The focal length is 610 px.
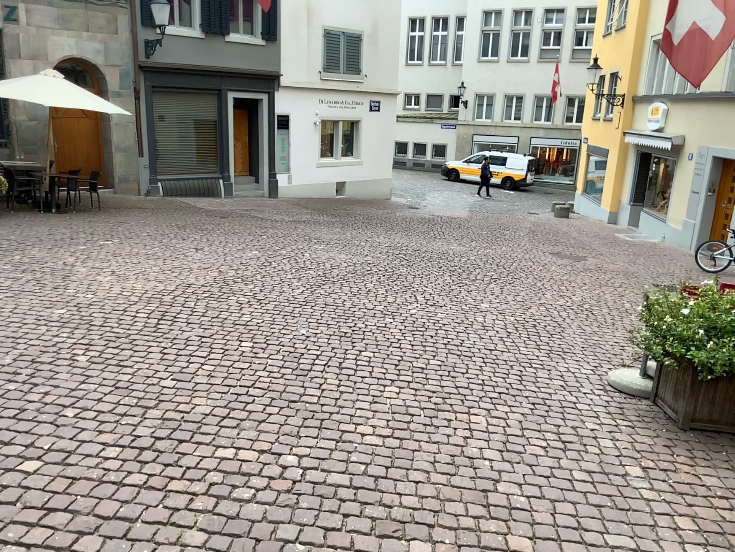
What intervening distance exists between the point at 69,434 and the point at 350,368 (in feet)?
6.23

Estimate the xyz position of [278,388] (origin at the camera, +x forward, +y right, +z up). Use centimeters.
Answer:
(385, -52, -70)

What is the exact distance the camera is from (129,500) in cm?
251

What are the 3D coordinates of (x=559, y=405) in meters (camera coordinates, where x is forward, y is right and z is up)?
(4.00, 1.29, -0.84)

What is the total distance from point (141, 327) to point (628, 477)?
140 inches

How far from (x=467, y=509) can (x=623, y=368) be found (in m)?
2.69

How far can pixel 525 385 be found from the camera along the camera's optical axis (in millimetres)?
4316

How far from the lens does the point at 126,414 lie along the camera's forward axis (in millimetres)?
3293

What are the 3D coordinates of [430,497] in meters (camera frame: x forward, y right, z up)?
(2.73, 0.31, -0.99)

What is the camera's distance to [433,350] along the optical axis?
4902mm

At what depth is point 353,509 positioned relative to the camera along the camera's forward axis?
259 centimetres

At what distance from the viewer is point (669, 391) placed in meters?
4.06

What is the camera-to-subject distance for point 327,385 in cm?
397

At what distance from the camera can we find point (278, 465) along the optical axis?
9.49 ft

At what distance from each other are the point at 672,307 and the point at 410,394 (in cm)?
178

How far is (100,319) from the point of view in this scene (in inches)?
194

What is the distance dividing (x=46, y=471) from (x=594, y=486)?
8.29ft
